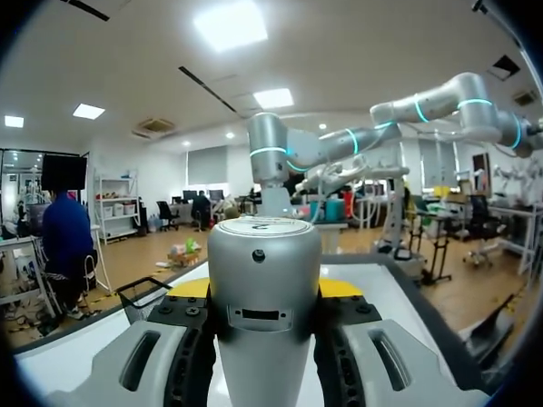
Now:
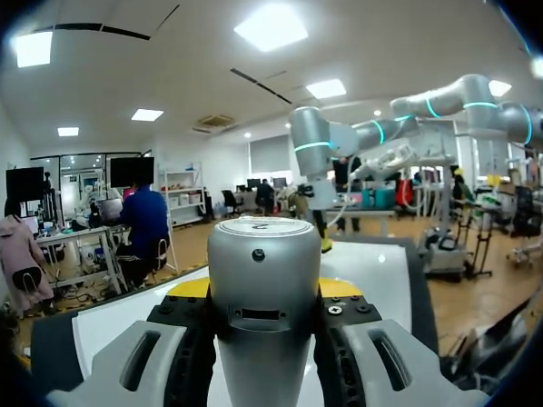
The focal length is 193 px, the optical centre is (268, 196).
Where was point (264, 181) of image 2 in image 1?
[201, 193]
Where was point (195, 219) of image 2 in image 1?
[130, 231]
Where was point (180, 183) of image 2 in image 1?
[115, 192]
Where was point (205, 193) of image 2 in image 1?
[140, 203]
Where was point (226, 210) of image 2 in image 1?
[161, 222]
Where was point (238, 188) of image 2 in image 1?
[173, 200]
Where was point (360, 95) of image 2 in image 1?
[307, 108]
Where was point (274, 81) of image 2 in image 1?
[222, 85]
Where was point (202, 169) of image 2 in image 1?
[138, 177]
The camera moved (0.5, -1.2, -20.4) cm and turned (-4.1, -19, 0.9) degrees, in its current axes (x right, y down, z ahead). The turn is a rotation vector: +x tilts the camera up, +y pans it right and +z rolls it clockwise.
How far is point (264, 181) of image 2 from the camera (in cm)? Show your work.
Same point in image 1: (201, 193)
Lens distortion: small
With the camera's turn undone = (201, 193) rotated by (4.1, 19, -0.9) degrees = (267, 180)
Shift in x = 267 - 264 = 3 px, too small to triangulate
Depth ≈ 577.2 cm
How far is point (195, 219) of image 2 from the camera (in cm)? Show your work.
Same point in image 1: (130, 231)
Lens distortion: too large to triangulate
Depth ≈ 495.9 cm
